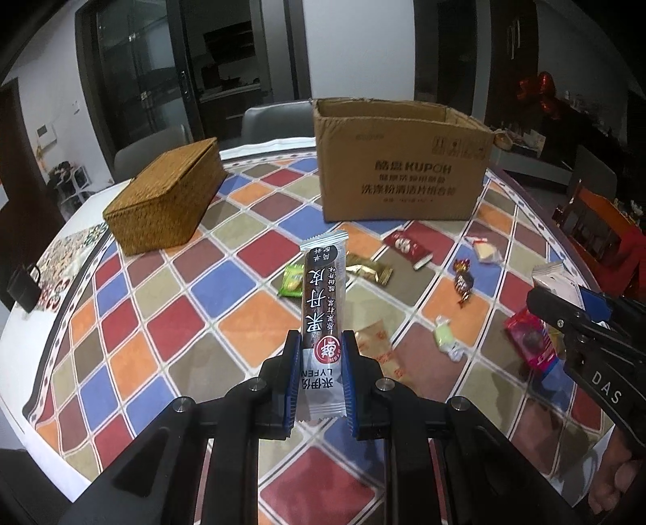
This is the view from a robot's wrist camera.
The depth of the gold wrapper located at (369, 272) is 269 mm.
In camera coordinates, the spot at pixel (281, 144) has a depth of 613 mm.
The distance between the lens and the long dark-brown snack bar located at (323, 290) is 131 mm.
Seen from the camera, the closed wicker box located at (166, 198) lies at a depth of 289 mm.
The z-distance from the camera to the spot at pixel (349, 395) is 77 mm.
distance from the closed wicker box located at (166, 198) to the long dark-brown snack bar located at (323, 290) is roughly 293 mm
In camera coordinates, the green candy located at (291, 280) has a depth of 264 mm.
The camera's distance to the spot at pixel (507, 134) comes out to 1529 mm.
